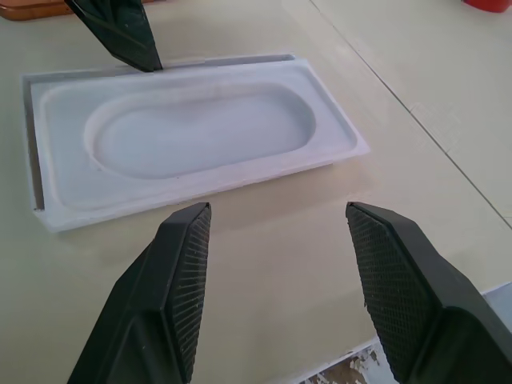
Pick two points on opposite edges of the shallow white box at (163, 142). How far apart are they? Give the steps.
True size ~ 20.4 cm
Edge pixels: (28, 154), (354, 127)
Apparent size = sqrt((354 - 28)**2 + (154 - 127)**2) = 327 px
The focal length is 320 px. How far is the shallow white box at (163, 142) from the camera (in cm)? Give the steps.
Distance = focal length * true size / apparent size = 320 * 20.4 / 327 = 20.0 cm
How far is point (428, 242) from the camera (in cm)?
6.9
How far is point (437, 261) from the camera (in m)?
0.06
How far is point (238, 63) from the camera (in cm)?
26.4
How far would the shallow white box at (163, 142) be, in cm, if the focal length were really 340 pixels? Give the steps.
Distance = focal length * true size / apparent size = 340 * 20.4 / 327 = 21.2 cm
